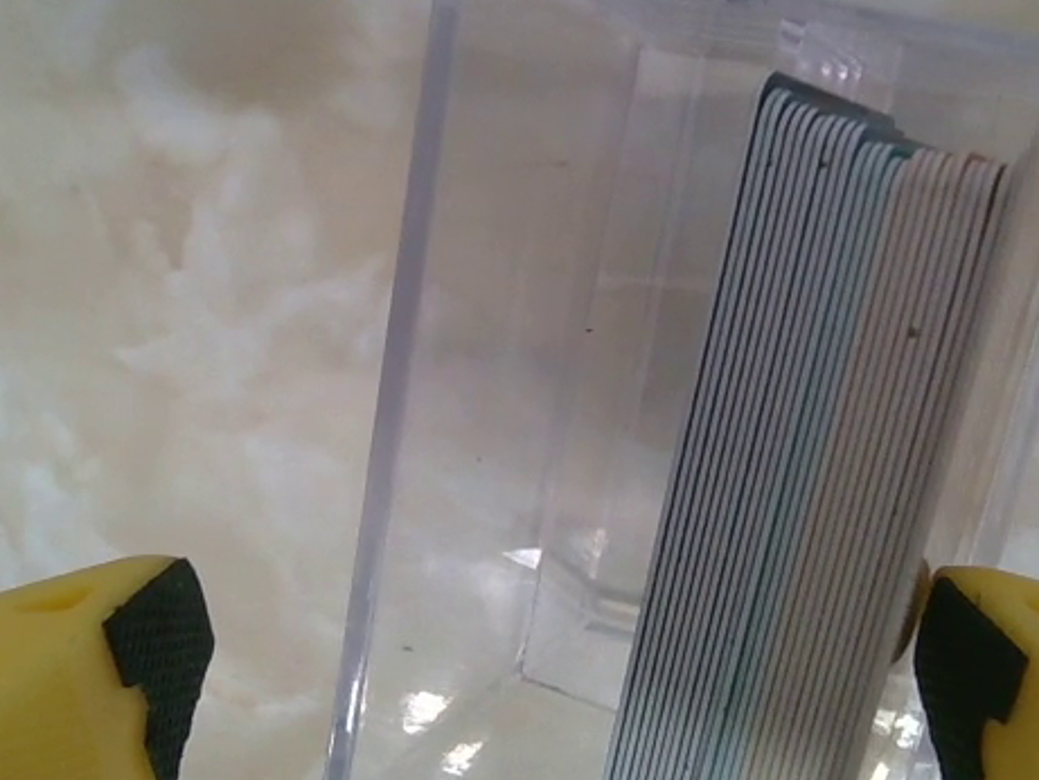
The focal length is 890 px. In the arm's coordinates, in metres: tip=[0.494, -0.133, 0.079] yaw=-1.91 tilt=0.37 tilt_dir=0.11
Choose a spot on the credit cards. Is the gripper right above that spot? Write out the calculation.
Credit cards: pixel (839, 476)
Going straight down, the gripper lands at: (617, 434)
Offset right in the image ≈ 0.027 m
Offset up in the image ≈ 0.018 m, after correcting for the viewing angle (in raw pixels, the point is below the landing spot)
Image right, in the arm's axes = (cos(yaw), sin(yaw)) = (cos(-1.91), sin(-1.91)) = (-0.333, -0.943)
Image up, in the arm's axes = (-sin(yaw), cos(yaw)) = (0.943, -0.333)
Move = offset right × image right + offset up × image up = 0.027 × (-0.333, -0.943) + 0.018 × (0.943, -0.333) = (0.008, -0.031) m
Goal = tip + move = (0.494, -0.133) + (0.008, -0.031) = (0.502, -0.164) m
Distance to move = √(0.008² + (-0.031)²) = 0.032 m
Lined up (within 0.02 m)? 0.032 ≥ 0.02, so no
